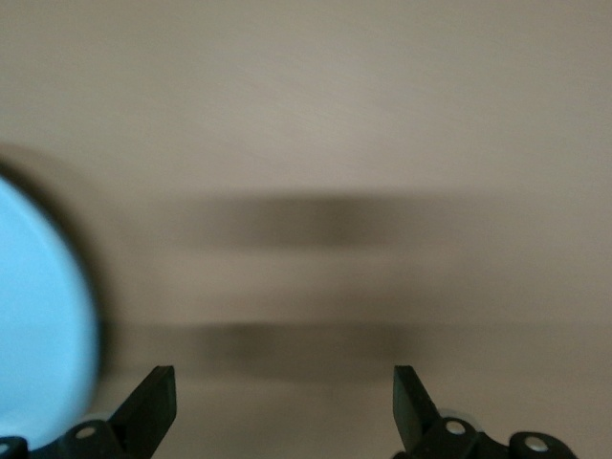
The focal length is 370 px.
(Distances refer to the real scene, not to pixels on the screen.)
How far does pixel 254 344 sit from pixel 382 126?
0.460 feet

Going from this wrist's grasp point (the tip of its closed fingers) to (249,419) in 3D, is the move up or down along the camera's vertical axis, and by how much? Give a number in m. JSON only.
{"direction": "down", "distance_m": 0.051}

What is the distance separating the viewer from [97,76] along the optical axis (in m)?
0.189

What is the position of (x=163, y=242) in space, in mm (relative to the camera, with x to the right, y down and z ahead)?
(-80, 5, 204)

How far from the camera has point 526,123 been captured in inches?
7.33

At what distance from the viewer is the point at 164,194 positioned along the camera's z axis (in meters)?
0.199

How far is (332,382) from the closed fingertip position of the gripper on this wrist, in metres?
0.064

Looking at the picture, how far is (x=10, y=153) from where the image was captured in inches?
7.78

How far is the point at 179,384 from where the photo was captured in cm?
22.1

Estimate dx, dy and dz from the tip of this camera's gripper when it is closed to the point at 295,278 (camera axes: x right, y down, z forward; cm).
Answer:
(0.3, -3.7, 4.2)

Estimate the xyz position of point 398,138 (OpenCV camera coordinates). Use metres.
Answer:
(0.046, -0.049, 0.190)

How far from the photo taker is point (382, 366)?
214 millimetres

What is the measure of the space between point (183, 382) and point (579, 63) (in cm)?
27.3

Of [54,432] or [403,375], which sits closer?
[403,375]

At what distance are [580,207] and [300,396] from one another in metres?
0.187

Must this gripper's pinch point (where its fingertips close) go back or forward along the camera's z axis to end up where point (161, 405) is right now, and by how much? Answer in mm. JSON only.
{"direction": "back", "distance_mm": 30}

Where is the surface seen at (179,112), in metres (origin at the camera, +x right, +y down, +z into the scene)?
(-0.067, -0.063, 0.191)

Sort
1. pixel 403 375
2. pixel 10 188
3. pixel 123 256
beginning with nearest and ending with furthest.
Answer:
1. pixel 403 375
2. pixel 10 188
3. pixel 123 256

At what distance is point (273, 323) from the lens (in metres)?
0.212

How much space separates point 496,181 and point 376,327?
0.334ft

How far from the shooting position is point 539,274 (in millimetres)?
201

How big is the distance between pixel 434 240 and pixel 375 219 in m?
0.034

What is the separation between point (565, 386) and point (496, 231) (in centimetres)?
10.3

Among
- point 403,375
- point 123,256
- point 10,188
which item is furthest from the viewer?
point 123,256

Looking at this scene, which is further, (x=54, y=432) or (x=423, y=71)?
(x=54, y=432)

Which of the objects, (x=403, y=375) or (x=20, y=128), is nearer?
(x=403, y=375)

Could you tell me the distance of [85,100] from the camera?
0.192 m
